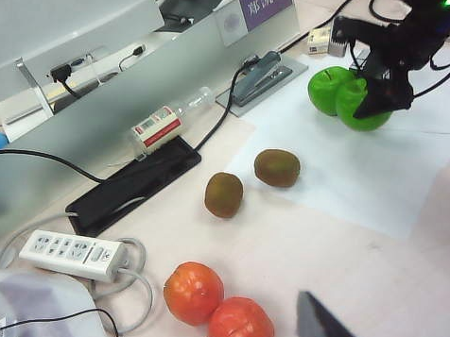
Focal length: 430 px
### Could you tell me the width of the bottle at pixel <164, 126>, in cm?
6.4 centimeters.

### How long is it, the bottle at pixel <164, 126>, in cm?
19.6 centimeters.

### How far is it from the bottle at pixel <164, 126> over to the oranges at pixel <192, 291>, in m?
0.356 meters.

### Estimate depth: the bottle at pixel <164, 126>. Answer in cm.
82.4 centimeters.

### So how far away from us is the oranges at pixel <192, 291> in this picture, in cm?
53.8 centimeters.

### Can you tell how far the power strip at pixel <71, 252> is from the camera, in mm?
692 millimeters.

